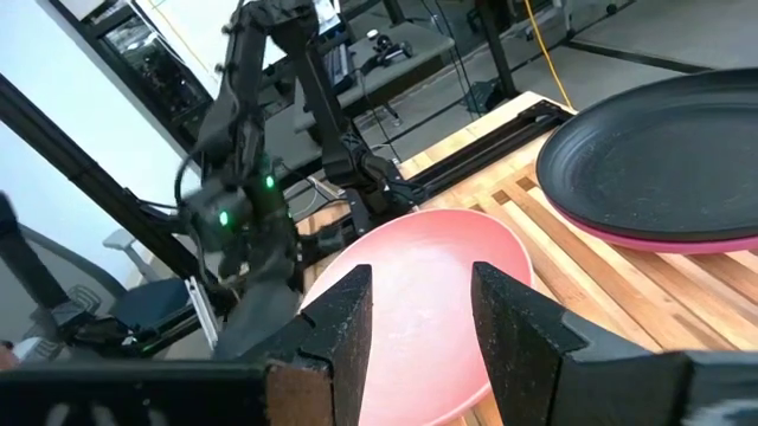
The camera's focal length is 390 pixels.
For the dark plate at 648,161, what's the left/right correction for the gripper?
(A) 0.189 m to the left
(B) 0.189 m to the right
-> (B) 0.189 m to the right
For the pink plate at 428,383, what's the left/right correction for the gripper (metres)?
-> 0.017 m to the right
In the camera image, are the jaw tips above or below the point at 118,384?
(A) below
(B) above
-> (B) above
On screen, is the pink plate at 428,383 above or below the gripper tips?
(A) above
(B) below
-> (B) below
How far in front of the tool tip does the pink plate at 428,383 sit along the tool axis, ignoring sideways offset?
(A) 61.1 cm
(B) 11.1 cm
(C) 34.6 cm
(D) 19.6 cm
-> (B) 11.1 cm
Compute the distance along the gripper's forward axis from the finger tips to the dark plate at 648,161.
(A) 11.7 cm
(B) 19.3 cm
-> (B) 19.3 cm
